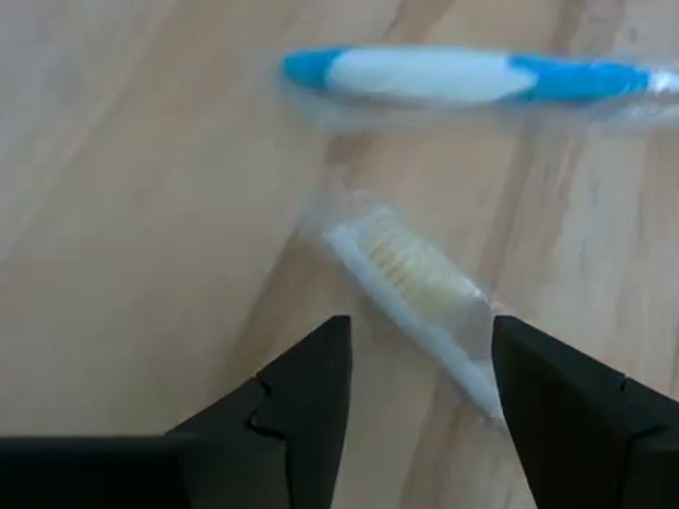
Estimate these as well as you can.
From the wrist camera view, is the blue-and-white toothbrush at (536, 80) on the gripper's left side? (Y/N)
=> N
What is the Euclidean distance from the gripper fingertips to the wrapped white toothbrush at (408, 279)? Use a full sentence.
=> From the end effector fingertips to the wrapped white toothbrush at (408, 279) it is 0.5 inches.
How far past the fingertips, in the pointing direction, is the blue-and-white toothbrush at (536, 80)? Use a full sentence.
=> The forward offset of the blue-and-white toothbrush at (536, 80) from the gripper's fingertips along the tool axis is 1.7 inches.
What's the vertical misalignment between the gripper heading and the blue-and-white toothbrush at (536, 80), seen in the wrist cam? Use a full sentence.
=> The gripper's vertical error to the blue-and-white toothbrush at (536, 80), expressed in its own frame, is 2.1 inches up.
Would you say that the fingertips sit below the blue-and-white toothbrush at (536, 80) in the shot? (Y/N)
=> Y.
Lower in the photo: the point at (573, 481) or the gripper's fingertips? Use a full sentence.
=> In the photo, the point at (573, 481) appears lower than the gripper's fingertips.
